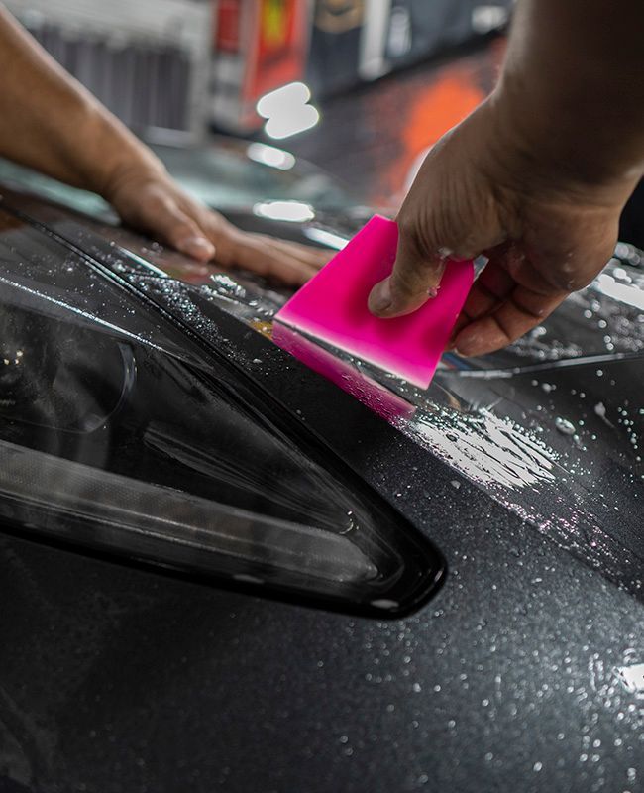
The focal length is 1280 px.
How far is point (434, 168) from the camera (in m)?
0.586
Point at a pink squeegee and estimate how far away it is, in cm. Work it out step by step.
Position in the image: (367, 330)
Edges: (305, 284), (450, 330)
Size in the image = √((450 - 305)² + (330 - 284)²) = 152 px
Physical size ≈ 8.0 cm
Depth = focal length · physical size / size in the image = 1280 · 8.0 / 152 = 67.4 cm
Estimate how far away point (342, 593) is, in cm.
53.3
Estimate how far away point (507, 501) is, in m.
0.575
